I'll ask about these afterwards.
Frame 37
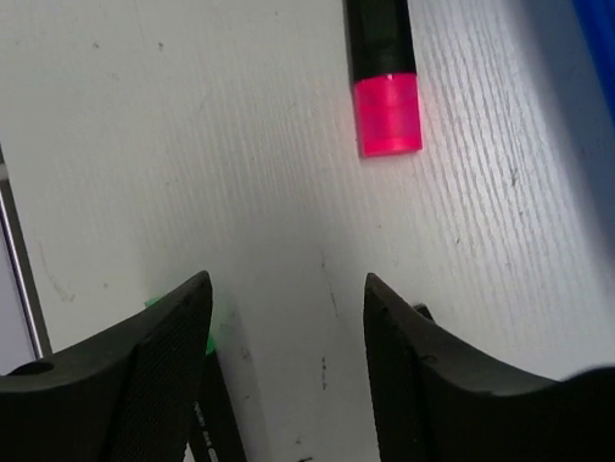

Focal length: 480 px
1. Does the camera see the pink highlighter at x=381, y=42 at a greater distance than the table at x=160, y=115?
no
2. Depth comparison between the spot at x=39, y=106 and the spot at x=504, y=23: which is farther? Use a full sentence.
Between the spot at x=39, y=106 and the spot at x=504, y=23, the one lying at greater depth is the spot at x=39, y=106.
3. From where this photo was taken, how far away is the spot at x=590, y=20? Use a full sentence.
The camera sees the spot at x=590, y=20 at a depth of 19.5 cm.
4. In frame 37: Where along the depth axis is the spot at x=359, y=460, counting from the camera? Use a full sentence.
The photo places the spot at x=359, y=460 at a depth of 23.0 cm.
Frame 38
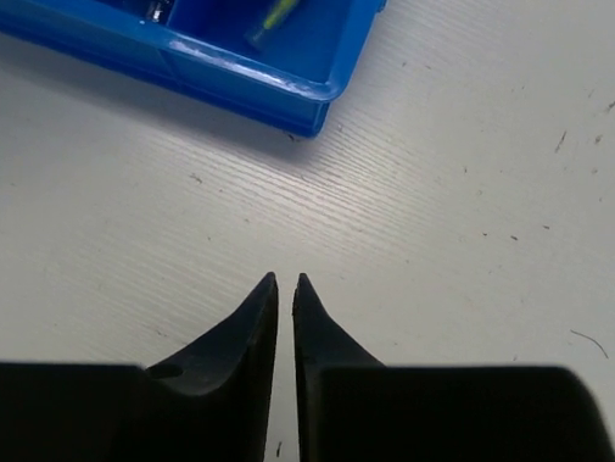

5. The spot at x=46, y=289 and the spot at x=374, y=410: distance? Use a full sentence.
The spot at x=374, y=410 lies at a distance from the spot at x=46, y=289 of about 29.2 cm.
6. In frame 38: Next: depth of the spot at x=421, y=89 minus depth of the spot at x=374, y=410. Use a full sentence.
Measured from the camera, the spot at x=421, y=89 sits behind the spot at x=374, y=410 by 26.4 cm.
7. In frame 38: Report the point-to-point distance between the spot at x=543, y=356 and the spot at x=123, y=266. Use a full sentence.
Taking depth into account, the spot at x=543, y=356 and the spot at x=123, y=266 are 26.0 cm apart.
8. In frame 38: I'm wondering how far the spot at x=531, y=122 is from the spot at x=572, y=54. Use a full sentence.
A string stretched from the spot at x=572, y=54 to the spot at x=531, y=122 would measure 5.3 cm.
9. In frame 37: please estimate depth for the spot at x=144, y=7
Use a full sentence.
The estimated depth of the spot at x=144, y=7 from the camera is 23.2 cm.
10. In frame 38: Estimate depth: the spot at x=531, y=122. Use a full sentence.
From the lens, the spot at x=531, y=122 is about 29.8 cm away.
